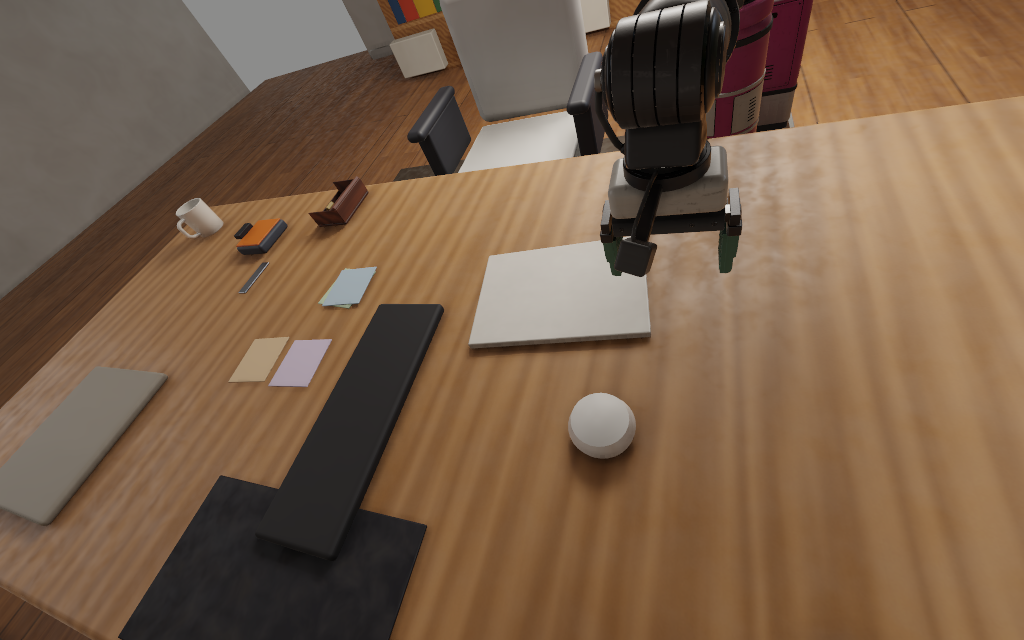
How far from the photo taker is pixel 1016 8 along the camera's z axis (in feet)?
6.576

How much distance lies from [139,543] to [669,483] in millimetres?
838

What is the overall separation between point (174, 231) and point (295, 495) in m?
3.920

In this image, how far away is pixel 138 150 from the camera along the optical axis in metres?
4.661

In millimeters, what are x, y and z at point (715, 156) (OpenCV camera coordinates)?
(169, -136, 349)

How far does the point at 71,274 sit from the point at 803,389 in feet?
16.979

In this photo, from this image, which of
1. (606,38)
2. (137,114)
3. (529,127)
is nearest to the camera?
(529,127)

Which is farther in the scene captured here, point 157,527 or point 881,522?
point 157,527

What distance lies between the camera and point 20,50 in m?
3.830

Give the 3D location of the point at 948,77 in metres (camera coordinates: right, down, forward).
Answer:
(1.929, -1.072, 1.855)

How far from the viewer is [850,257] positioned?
61.8 centimetres

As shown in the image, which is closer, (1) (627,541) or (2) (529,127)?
(1) (627,541)

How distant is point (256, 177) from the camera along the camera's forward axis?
145.39 inches

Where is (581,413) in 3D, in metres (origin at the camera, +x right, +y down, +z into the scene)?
(0.092, 0.124, 0.554)

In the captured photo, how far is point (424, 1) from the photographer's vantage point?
11.532ft

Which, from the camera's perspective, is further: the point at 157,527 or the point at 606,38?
the point at 606,38

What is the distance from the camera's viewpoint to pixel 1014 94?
1682mm

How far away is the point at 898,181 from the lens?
67.6cm

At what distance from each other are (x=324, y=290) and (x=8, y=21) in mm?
5580

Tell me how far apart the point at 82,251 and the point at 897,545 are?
5615 millimetres

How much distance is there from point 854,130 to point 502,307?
73.0 cm

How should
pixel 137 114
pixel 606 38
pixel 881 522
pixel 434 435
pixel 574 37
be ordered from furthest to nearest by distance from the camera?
1. pixel 137 114
2. pixel 606 38
3. pixel 574 37
4. pixel 434 435
5. pixel 881 522

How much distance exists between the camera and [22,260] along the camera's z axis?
3863 mm
